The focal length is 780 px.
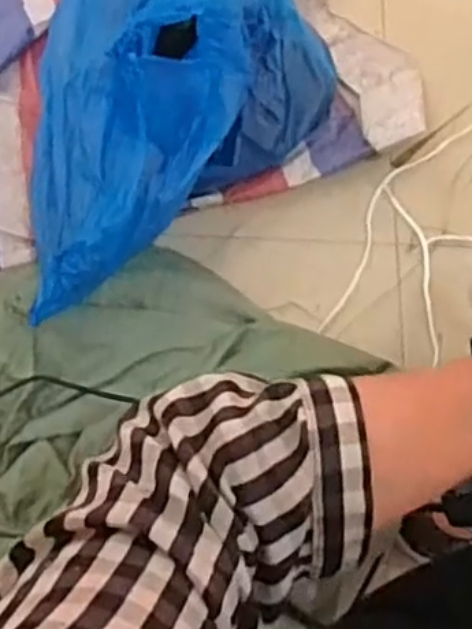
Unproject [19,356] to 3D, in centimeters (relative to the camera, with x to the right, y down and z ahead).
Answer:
(-22.4, 4.0, 83.0)

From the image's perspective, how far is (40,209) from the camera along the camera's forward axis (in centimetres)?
81.3

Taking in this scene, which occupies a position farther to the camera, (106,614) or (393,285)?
(393,285)

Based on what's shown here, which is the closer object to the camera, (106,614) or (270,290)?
(106,614)

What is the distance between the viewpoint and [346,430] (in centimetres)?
34.2

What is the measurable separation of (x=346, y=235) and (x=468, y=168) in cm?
18.3

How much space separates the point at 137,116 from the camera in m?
0.78

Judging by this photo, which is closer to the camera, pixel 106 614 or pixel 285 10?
pixel 106 614

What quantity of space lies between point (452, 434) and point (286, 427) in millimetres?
75

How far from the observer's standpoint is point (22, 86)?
0.93 meters

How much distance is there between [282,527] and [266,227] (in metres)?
0.59

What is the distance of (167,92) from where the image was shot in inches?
30.32

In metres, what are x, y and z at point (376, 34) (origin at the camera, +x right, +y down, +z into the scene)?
(0.189, -0.371, 0.990)

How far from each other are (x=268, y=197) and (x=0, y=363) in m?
0.34

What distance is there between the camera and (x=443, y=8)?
3.264ft

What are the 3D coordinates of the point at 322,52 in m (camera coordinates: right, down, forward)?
(0.107, -0.322, 0.921)

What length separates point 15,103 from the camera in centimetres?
93.3

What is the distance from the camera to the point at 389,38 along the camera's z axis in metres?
0.99

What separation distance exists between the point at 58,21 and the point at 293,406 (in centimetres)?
65.3

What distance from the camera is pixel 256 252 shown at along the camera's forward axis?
885 mm

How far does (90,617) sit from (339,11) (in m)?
0.91
